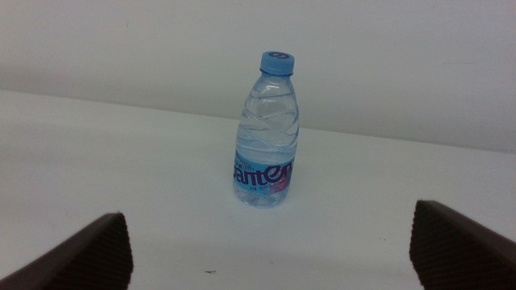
Query: What is the separation between the fingertips and the bottle?
Result: 23.2 cm.
